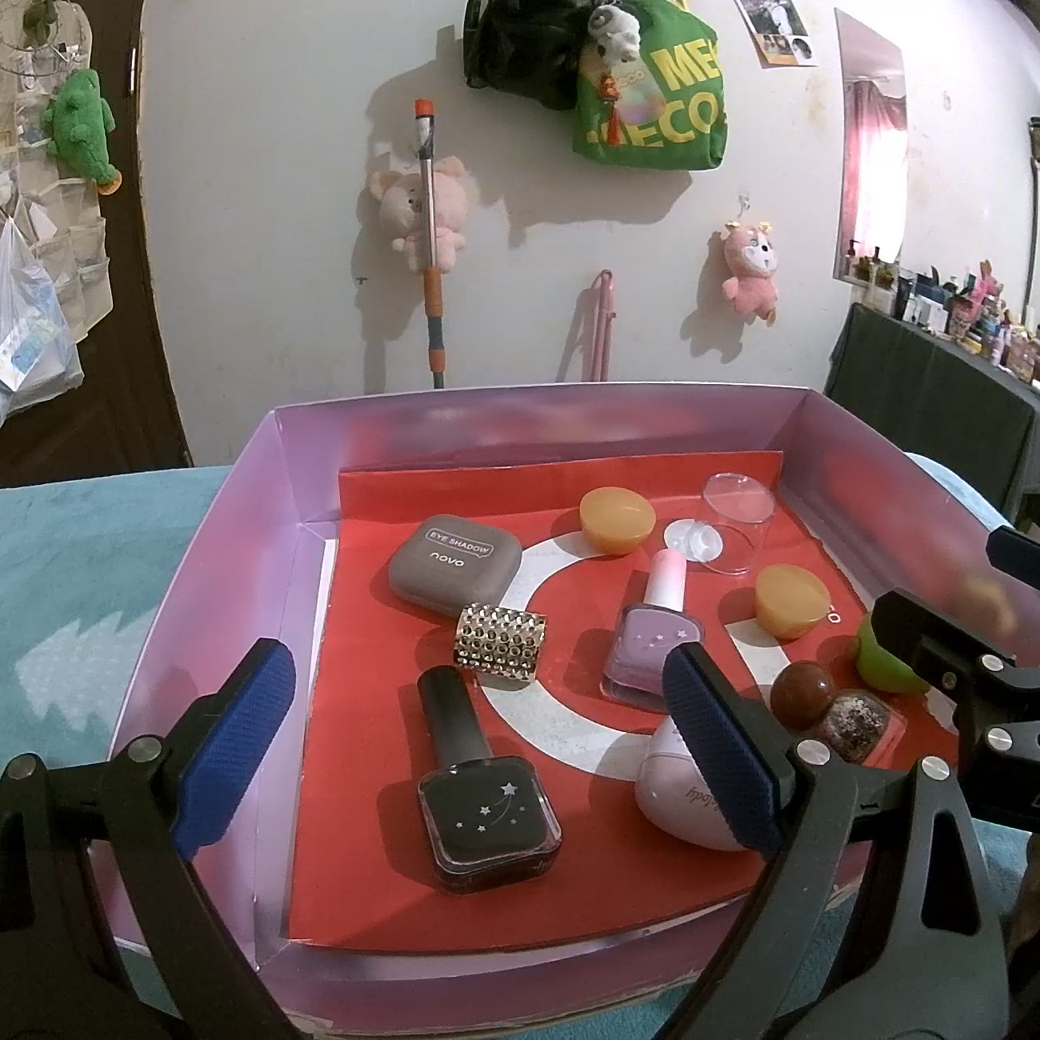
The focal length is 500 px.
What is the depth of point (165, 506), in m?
0.272
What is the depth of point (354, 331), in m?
1.045
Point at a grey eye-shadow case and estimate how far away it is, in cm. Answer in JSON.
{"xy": [454, 566], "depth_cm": 19.8}
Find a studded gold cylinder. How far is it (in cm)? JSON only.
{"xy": [502, 644], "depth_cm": 16.7}
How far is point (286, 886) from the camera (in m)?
0.105
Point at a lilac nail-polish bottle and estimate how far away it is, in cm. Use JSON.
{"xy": [655, 631], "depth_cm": 16.7}
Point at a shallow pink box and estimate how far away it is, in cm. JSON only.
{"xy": [215, 577], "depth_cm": 14.4}
